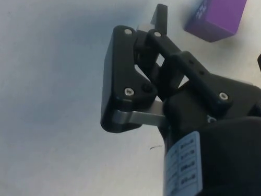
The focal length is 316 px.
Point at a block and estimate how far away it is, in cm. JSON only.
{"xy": [217, 8], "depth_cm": 24.0}
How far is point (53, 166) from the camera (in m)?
0.400
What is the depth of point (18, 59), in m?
0.298
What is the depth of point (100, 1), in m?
0.262
